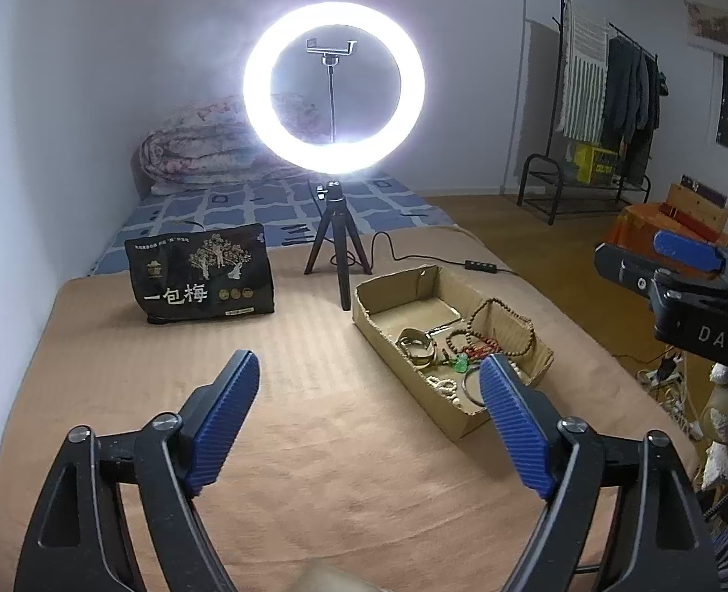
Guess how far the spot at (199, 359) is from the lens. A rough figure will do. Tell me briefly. The camera is 43 cm from the spot at (199, 359).
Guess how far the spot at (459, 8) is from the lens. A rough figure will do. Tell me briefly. The camera is 130 cm from the spot at (459, 8).
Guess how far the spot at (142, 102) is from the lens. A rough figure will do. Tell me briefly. The camera is 95 cm from the spot at (142, 102).
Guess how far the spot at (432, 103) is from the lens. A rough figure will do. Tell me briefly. The camera is 166 cm from the spot at (432, 103).
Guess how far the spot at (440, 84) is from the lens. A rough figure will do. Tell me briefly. The camera is 159 cm from the spot at (440, 84).
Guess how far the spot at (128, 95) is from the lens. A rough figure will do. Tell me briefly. The camera is 80 cm from the spot at (128, 95).
